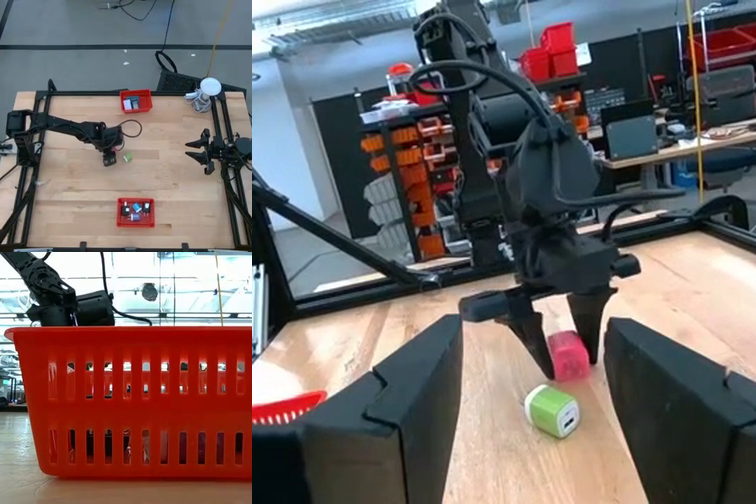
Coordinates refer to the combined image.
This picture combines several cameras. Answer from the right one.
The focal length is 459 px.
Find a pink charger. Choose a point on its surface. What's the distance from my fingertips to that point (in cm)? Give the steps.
Where the fingertips would meet: pixel (532, 333), depth ≈ 10.9 cm
Pink charger: pixel (567, 355), depth ≈ 42.7 cm
Forward = object depth − fingertip depth = 42.7 − 10.9 = 31.8 cm
Right of the fingertips ≈ 6.4 cm
Down from the fingertips ≈ 7.4 cm
Distance = √(forward² + right² + down²) = √(31.8² + 6.4² + 7.4²) = 33.3 cm
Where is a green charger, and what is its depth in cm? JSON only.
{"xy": [549, 410], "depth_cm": 35.6}
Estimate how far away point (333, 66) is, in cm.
423.8
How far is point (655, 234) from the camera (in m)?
0.754
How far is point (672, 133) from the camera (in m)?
2.460
